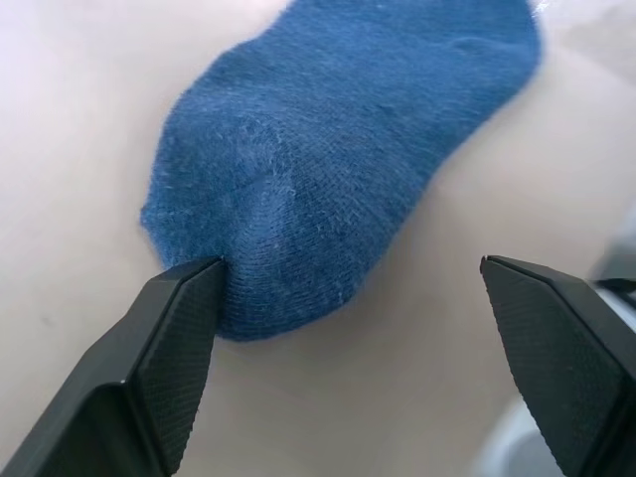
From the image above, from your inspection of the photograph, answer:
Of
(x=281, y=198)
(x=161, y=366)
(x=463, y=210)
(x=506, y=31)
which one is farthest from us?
(x=506, y=31)

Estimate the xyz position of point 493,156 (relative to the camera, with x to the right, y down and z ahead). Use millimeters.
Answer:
(59, -28, 131)

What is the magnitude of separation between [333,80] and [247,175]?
0.05 m

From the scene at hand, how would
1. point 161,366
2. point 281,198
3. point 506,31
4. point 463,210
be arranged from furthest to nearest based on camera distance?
1. point 506,31
2. point 463,210
3. point 281,198
4. point 161,366

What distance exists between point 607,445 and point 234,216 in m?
0.09

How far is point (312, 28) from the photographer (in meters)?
0.14

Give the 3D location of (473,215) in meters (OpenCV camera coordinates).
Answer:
(0.047, -0.008, 0.119)

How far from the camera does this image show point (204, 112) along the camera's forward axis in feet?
0.35

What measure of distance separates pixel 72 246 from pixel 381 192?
0.09 meters

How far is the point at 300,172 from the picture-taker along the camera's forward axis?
0.10 meters

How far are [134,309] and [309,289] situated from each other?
0.04m

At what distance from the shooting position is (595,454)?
2.38 inches

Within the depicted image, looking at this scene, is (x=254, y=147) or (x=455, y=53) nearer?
(x=254, y=147)

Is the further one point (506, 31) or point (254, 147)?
point (506, 31)

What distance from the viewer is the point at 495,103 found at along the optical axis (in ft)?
0.44

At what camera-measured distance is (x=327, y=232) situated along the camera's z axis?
0.09 meters

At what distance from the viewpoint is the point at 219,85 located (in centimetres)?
11.6

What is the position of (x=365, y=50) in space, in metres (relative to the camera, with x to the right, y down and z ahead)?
(0.016, -0.066, 0.134)

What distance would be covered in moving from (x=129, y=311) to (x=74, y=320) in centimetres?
4.3

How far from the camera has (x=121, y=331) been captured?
0.207 ft

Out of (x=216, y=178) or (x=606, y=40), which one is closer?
(x=216, y=178)

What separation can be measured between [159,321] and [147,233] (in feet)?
0.17

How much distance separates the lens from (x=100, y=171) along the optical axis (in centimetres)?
11.7
